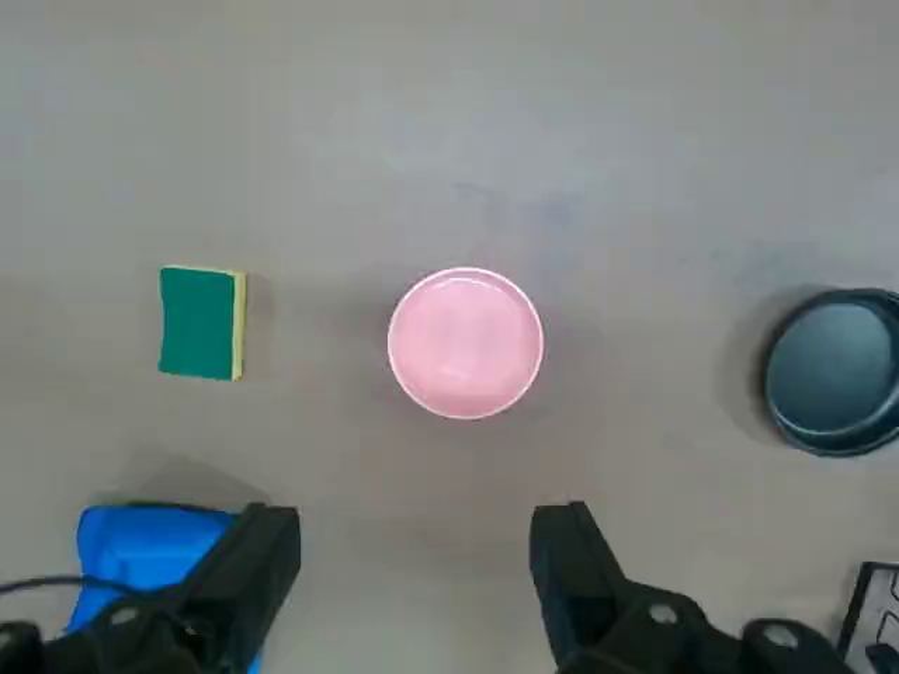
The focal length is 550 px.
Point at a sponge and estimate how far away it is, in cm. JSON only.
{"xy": [201, 325], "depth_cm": 50.0}
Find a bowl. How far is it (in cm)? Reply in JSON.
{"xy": [467, 343], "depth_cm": 51.1}
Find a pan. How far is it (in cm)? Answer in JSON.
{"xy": [836, 372], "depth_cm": 52.9}
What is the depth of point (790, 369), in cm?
52.8
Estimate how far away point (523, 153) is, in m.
0.490
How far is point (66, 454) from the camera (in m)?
0.553
